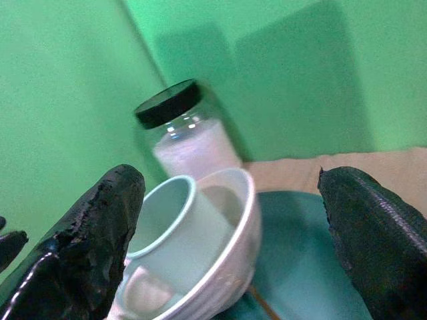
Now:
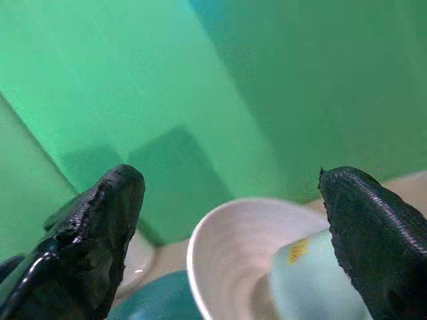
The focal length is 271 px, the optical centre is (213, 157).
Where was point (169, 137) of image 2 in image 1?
[306, 16]
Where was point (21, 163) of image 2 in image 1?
[113, 39]
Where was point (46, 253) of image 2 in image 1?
on the gripper
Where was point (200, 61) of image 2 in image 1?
out of view
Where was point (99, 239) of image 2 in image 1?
on the gripper
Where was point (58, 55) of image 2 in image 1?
out of view
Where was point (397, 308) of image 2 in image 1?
on the gripper
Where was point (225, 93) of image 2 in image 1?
out of view
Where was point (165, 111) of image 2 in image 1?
out of view
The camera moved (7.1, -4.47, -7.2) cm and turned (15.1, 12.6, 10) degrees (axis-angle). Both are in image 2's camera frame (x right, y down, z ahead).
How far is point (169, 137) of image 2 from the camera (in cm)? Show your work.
In image 1: (306, 16)
Lens distortion: small
Corrected for the turn = (306, 16) rotated by (-15.1, -12.6, -10) degrees = (221, 94)
Shift in x = 221 - 169 = 52 px
Pixels from centre = 221 - 213 = 8 px
Depth = (focal length * move right - pixels from centre * move ahead) / shift = (271 * 7.1 - 8 * (-7.2)) / 52 = (1924.1 - (-57.6)) / 52 = 1981.7 / 52 = 38.1 cm
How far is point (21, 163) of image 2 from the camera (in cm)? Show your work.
In image 1: (113, 39)
Lens distortion: small
Corrected for the turn = (113, 39) rotated by (-15.1, -12.6, -10) degrees = (34, 133)
Shift in y = 133 - 163 = -30 px
Pixels from centre = 133 - 157 = -24 px
Depth = (focal length * move down - pixels from centre * move ahead) / shift = (271 * (-4.47) - (-24) * (-7.2)) / (-30) = (-1211.37 - 172.8) / (-30) = -1384.17 / (-30) = 46.1 cm
